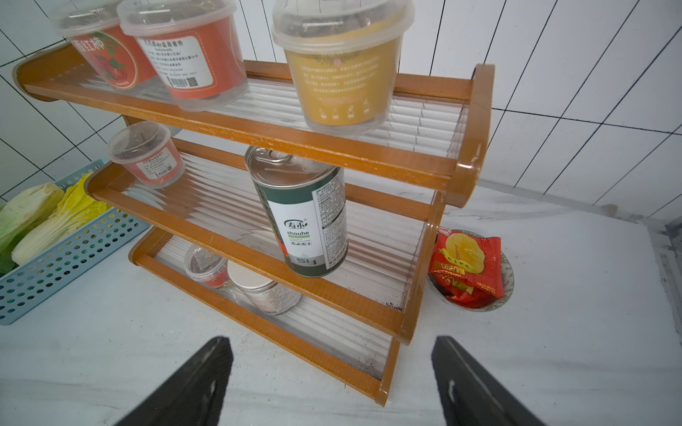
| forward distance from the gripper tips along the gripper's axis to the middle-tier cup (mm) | 261 |
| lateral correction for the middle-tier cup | left |
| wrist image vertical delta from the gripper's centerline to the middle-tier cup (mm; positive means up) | +8 |
